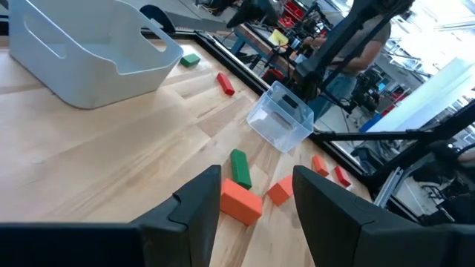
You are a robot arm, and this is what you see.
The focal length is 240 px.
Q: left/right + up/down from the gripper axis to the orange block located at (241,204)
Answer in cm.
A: Go 0.8 centimeters to the left and 13.1 centimeters down.
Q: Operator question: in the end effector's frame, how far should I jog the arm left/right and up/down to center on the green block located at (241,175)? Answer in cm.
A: The alignment correction needed for the green block located at (241,175) in the end effector's frame is 0.7 centimeters to the left and 12.9 centimeters down.
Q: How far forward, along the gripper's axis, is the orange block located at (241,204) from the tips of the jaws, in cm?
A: About 16.1 centimeters, forward only.
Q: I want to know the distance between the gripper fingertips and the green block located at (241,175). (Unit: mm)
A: It's 266 millimeters.
